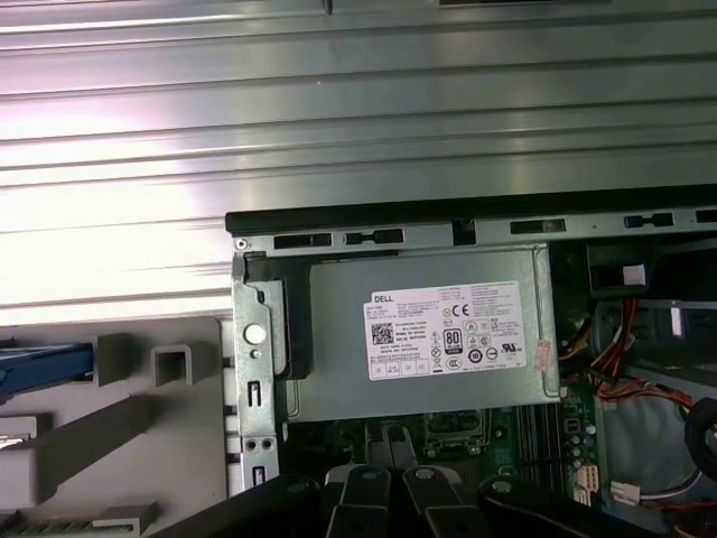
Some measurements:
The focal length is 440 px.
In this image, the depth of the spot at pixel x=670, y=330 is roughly 37 cm.
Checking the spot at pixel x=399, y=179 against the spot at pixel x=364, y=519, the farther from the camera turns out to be the spot at pixel x=399, y=179.
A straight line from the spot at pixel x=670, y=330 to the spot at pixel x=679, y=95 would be 21 cm long.
